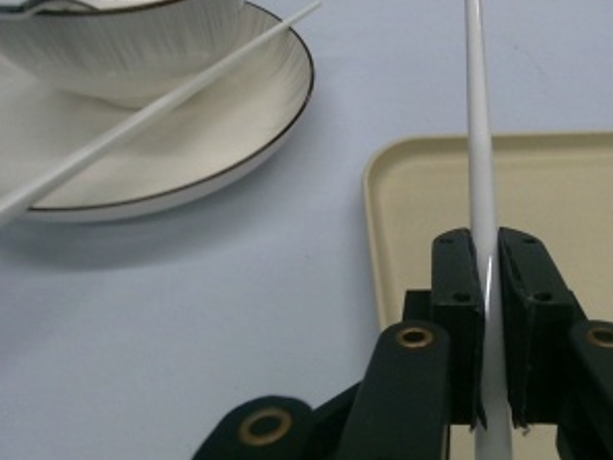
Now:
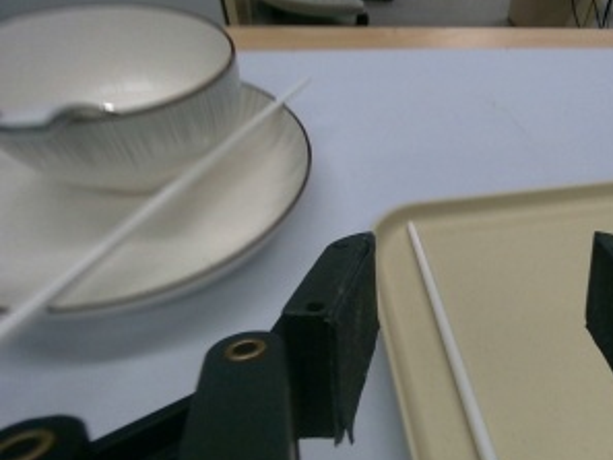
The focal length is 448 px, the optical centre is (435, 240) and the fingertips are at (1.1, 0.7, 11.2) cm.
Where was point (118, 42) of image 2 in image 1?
out of view
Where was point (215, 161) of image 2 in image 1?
[213, 78]
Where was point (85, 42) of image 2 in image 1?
out of view
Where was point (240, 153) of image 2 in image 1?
[244, 76]
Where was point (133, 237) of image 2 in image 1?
[126, 148]
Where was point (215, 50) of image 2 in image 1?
out of view
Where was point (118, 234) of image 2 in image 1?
[107, 140]
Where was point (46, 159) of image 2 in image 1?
[36, 59]
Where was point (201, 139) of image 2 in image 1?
[198, 52]
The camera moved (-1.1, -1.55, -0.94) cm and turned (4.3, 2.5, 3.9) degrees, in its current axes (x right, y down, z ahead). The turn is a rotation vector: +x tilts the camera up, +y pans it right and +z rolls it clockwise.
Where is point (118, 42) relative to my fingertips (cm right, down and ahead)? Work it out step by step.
Same point in image 1: out of view, so can't triangulate
Estimated depth ~ 24.5 cm
Right of the camera ~ -17.5 cm
Down from the camera ~ -11.0 cm
Offset = (right, down, depth) - fingertips = (-17.5, -11.0, 24.5) - (1.1, 0.7, 11.2) = (-18.6, -11.7, 13.3) cm
Would the fingertips close on that exact spot? no
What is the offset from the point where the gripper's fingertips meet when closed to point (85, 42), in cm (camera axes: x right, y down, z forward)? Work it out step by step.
Same point in image 1: out of view, so can't triangulate
Estimated depth ~ 23.9 cm
Right of the camera ~ -18.9 cm
Down from the camera ~ -10.7 cm
Offset = (right, down, depth) - fingertips = (-18.9, -10.7, 23.9) - (1.1, 0.7, 11.2) = (-20.0, -11.4, 12.7) cm
Would the fingertips close on that exact spot? no
